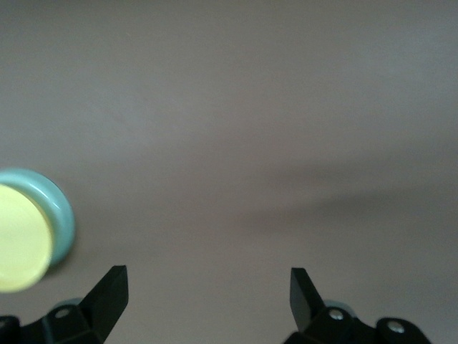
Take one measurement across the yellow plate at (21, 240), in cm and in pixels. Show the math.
Physical span ≈ 14.3 cm
Opposite edges: (26, 196), (26, 287)
Span in pixels = 287 - 196 = 91 px
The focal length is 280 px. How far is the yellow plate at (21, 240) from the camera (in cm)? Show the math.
Distance = focal length × physical span / span in pixels = 280 × 14.3 / 91 = 44.0 cm
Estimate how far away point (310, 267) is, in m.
0.465
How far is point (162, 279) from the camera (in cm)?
48.1
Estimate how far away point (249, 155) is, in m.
0.446
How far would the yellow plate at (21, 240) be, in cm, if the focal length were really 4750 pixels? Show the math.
Distance = focal length × physical span / span in pixels = 4750 × 14.3 / 91 = 746.4 cm
